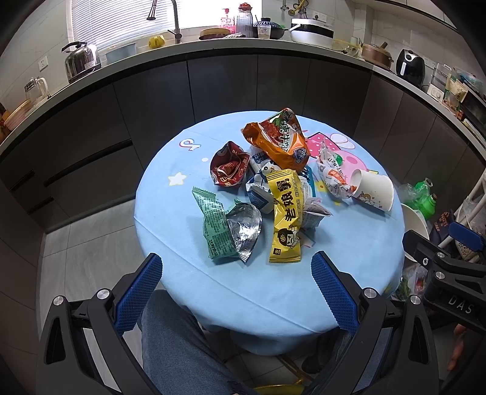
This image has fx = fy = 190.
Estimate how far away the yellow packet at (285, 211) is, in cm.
24.7
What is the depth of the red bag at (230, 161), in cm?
33.4
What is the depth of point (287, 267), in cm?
22.9
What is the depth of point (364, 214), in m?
0.277
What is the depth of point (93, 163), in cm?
74.3
